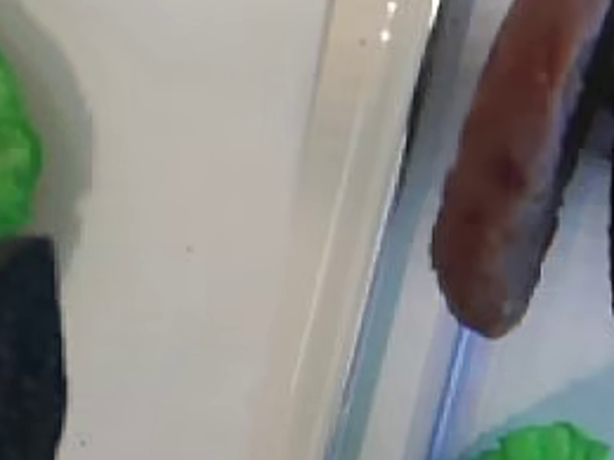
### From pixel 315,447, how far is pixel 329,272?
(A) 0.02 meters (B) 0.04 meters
(B) 0.04 meters

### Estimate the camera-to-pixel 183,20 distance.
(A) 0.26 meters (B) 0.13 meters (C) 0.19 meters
(A) 0.26 meters

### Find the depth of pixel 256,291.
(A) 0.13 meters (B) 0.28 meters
(B) 0.28 meters

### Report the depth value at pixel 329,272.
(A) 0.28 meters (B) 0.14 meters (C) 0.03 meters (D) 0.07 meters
(A) 0.28 meters

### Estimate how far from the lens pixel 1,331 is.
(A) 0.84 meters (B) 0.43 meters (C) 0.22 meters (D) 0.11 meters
(D) 0.11 meters

